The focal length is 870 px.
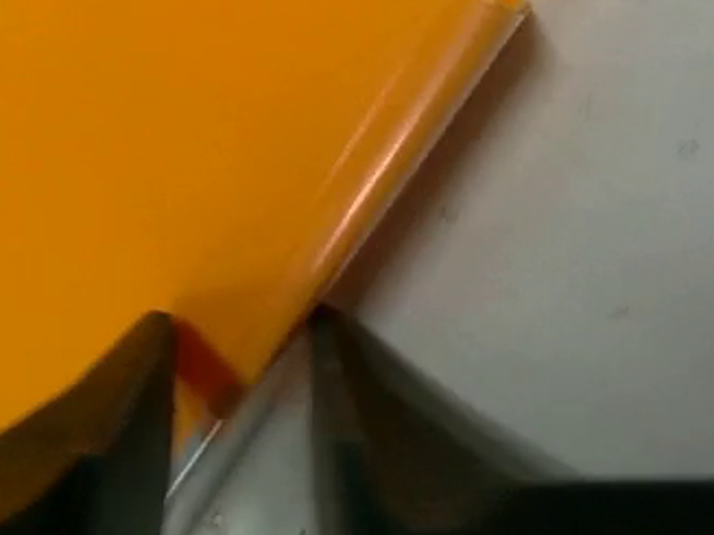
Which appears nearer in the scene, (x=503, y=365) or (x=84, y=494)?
(x=84, y=494)

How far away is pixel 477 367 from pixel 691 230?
0.111 ft

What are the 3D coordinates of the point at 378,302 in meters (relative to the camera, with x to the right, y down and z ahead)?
(0.003, 0.005, 0.139)

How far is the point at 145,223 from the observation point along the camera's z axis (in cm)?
15.7

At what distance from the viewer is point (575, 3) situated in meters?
0.116

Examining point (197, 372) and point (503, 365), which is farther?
point (197, 372)

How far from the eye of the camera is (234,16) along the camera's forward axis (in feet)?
0.469

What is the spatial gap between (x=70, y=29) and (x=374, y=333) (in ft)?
0.300

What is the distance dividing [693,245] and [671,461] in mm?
25

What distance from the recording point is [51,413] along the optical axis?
0.316 feet

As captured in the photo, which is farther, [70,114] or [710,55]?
[70,114]

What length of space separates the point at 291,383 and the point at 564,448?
0.194 ft

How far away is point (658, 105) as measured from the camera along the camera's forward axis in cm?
10.7

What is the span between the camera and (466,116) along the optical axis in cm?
12.9

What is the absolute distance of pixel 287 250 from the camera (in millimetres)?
139

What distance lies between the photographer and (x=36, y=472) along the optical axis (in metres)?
0.078

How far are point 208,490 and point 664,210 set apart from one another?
0.353 feet

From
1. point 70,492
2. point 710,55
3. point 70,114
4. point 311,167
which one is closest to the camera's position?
point 70,492

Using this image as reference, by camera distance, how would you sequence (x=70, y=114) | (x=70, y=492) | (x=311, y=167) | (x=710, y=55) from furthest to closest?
(x=70, y=114)
(x=311, y=167)
(x=710, y=55)
(x=70, y=492)

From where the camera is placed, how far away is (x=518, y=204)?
0.398 ft

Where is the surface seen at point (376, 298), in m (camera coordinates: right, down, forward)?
(0.003, 0.005, 0.140)

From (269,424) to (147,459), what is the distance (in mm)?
55

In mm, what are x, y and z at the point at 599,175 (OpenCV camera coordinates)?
(31, -12, 112)
